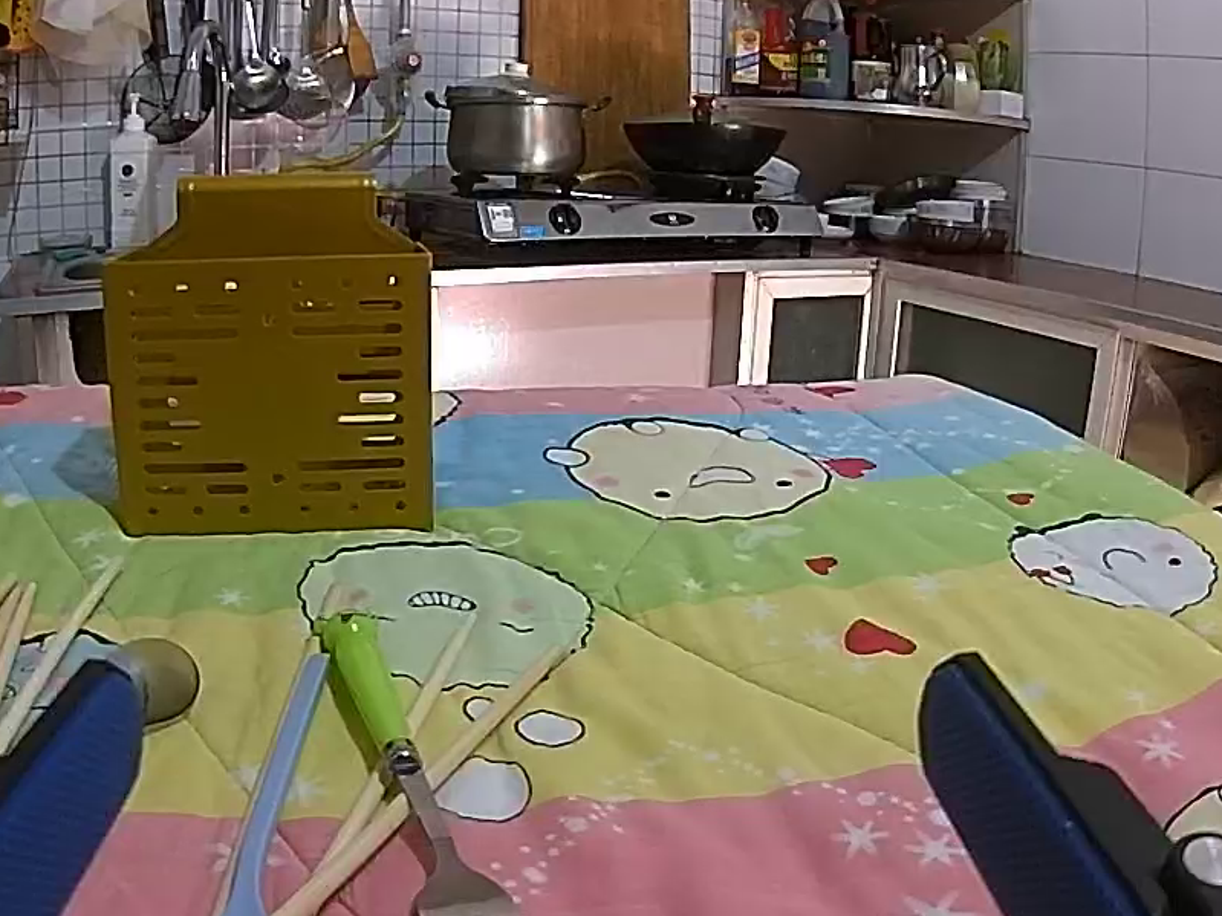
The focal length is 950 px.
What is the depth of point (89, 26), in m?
1.401
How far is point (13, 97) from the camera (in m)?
1.478
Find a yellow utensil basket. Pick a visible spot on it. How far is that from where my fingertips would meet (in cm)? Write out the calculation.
Where the fingertips would meet: pixel (533, 644), depth ≈ 12.9 cm
Yellow utensil basket: pixel (271, 329), depth ≈ 41.3 cm
Forward = object depth − fingertip depth = 41.3 − 12.9 = 28.4 cm
Right of the fingertips ≈ -11.5 cm
Down from the fingertips ≈ -6.1 cm
Straight-line distance = √(forward² + right² + down²) = √(28.4² + (-11.5)² + (-6.1)²) = 31.2 cm
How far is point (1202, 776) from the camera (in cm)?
21.9
